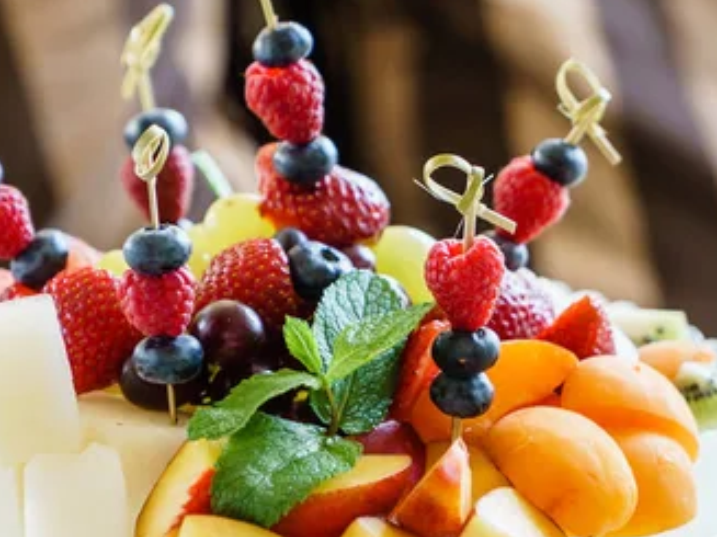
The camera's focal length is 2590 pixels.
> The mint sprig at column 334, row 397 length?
3.0 inches.
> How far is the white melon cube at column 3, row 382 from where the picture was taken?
27.5 inches.
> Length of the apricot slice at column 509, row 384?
1.9 inches.
